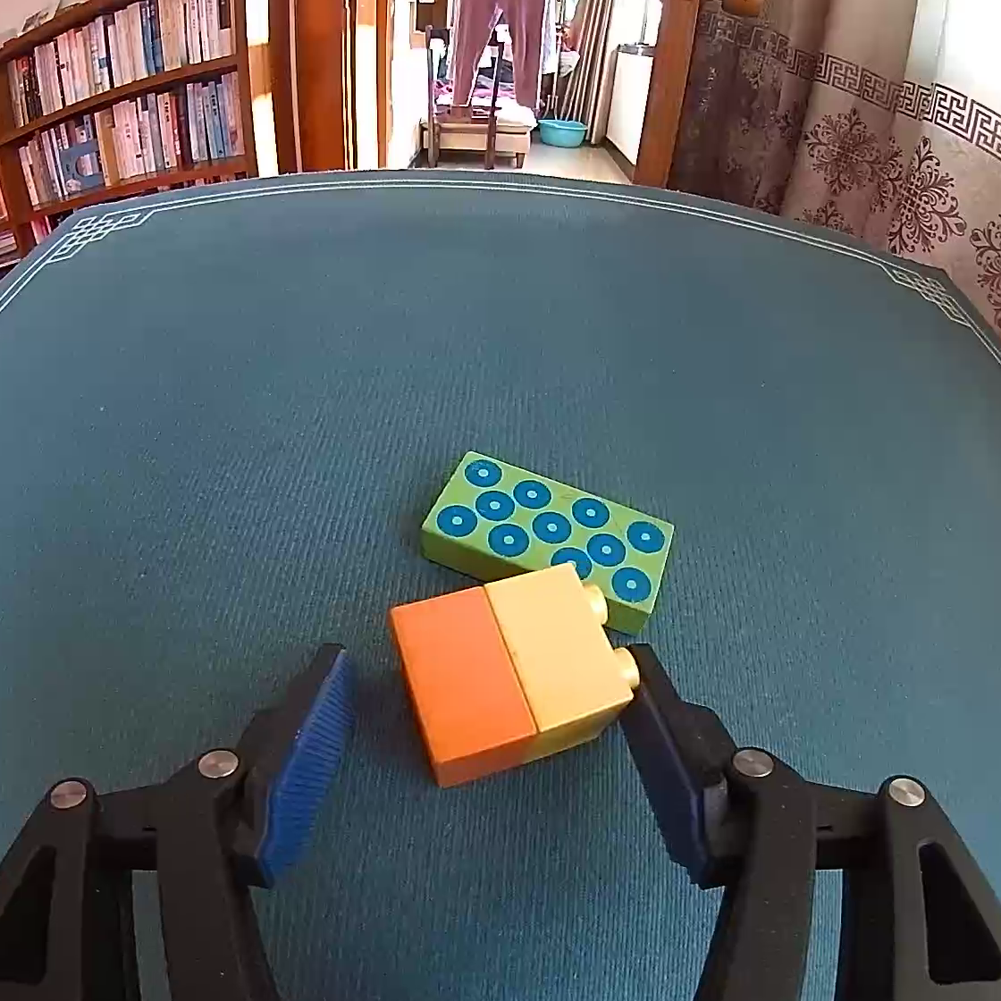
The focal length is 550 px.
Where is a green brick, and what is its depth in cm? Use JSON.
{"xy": [483, 494], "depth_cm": 14.1}
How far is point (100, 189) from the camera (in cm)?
93.0
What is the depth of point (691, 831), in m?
0.07
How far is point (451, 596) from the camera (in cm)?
10.7
